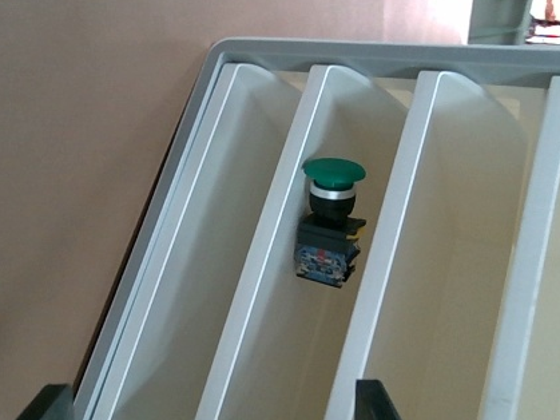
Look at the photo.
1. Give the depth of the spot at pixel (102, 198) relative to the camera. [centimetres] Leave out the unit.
29.4
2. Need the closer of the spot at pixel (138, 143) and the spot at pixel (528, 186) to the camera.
spot at pixel (528, 186)
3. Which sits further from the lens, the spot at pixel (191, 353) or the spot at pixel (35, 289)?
spot at pixel (191, 353)
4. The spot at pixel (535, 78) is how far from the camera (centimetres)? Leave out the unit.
29.0
